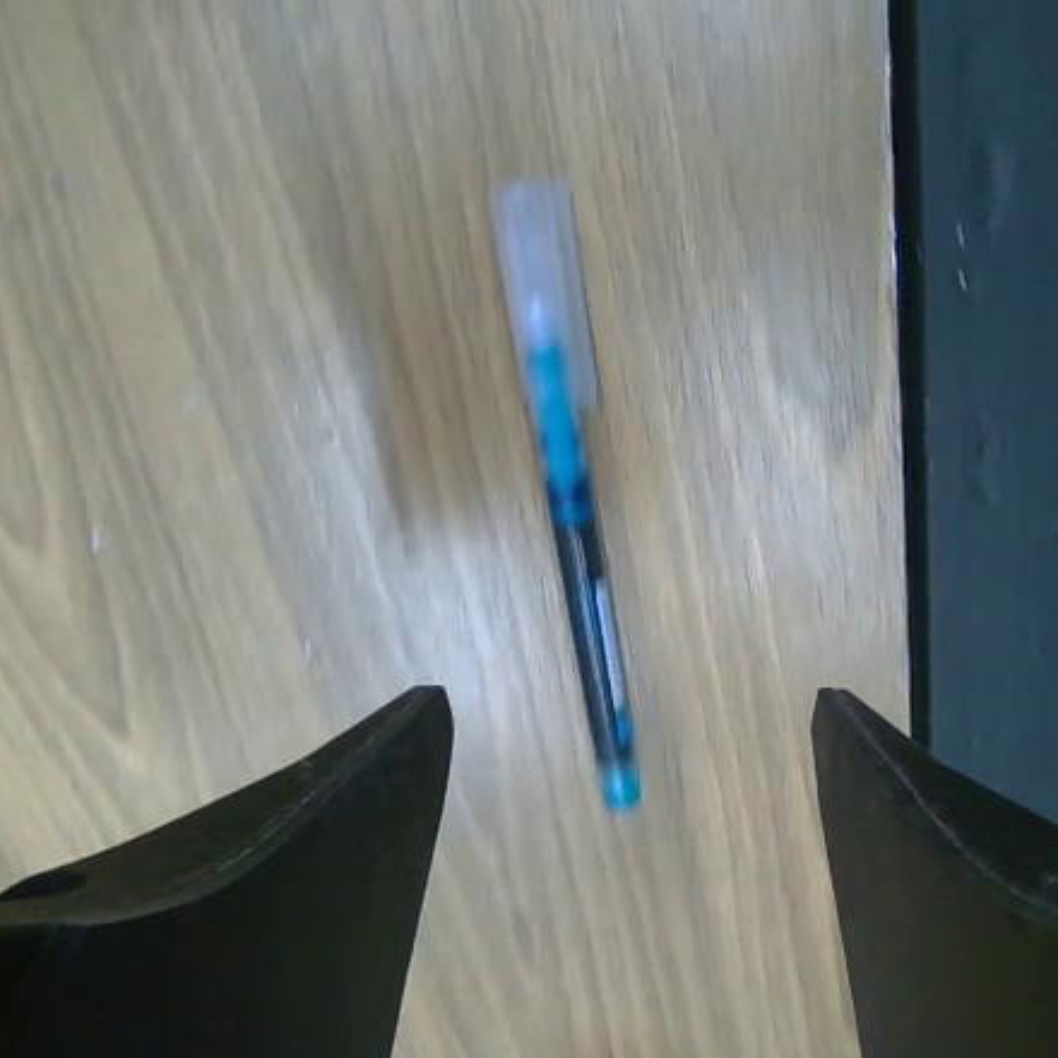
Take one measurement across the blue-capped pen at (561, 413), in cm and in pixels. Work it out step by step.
True size ≈ 14.1 cm
Opposite edges: (528, 179), (618, 809)
Size in the image = √((618 - 528)² + (809 - 179)²) = 636 px
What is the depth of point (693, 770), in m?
0.237
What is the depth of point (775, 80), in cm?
17.8
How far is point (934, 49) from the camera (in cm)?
18.0
